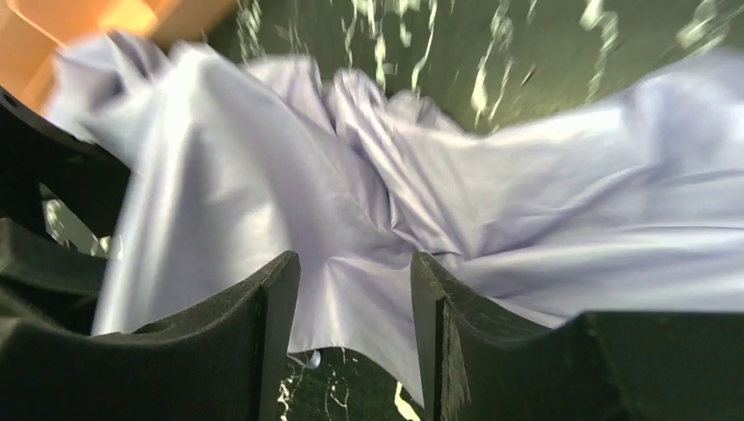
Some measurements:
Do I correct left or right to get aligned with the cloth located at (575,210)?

right

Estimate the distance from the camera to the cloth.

approx. 0.213 metres

